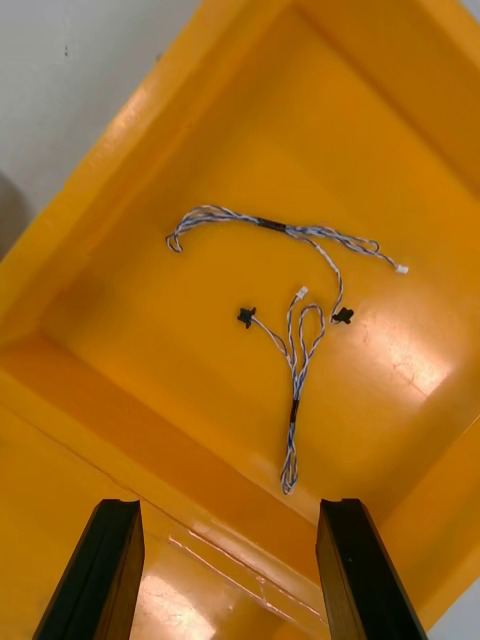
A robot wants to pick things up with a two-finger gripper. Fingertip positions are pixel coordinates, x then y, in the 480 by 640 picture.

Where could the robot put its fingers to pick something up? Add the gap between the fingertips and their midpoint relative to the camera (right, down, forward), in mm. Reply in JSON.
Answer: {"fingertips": [[330, 333], [338, 289]], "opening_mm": 32, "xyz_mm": [72, -6, 277]}

